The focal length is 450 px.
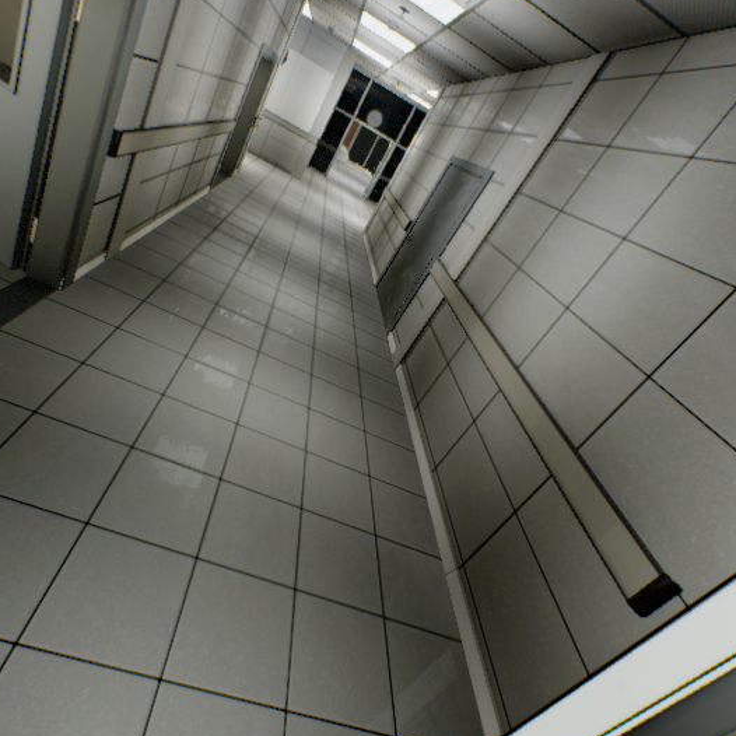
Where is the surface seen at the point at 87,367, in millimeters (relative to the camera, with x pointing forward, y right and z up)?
(2590, -1702, 6)

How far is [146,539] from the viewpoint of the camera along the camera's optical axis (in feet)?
6.51

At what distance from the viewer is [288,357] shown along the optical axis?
395 centimetres

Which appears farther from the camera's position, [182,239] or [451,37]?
[451,37]

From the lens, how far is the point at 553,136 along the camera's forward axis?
3.88 meters

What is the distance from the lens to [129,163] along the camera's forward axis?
325cm

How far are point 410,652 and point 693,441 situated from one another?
5.23 feet

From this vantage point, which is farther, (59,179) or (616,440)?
(59,179)

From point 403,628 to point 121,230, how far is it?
3.63 metres

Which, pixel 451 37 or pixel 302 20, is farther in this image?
pixel 302 20

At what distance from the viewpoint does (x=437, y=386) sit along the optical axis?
156 inches

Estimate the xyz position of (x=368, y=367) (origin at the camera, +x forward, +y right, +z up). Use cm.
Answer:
(465, -1, 1)

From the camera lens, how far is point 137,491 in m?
2.14

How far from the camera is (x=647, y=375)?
7.16 feet

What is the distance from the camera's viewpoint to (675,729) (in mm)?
1560

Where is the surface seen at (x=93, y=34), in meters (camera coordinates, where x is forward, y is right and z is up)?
(2.27, -1.51, 1.83)

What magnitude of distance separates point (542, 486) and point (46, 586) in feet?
7.52

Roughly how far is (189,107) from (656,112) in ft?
12.4

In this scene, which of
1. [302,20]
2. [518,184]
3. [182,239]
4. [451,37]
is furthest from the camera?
[302,20]

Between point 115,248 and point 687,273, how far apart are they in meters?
4.04

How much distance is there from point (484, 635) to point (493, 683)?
0.67ft

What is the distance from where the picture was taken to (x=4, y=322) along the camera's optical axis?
8.15ft

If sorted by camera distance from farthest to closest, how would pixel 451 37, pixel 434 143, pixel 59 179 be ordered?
pixel 434 143
pixel 451 37
pixel 59 179
